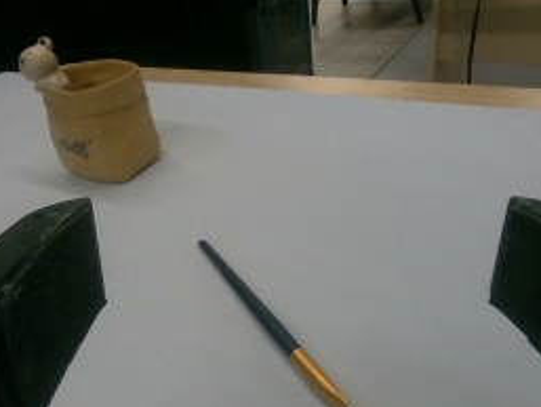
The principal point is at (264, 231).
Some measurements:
Express the location of the gold ferrule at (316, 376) relative to the camera as a 3D vector in centimetres, with the axes being x right, y down, z forward. -> (2.2, 6.0, 19.1)
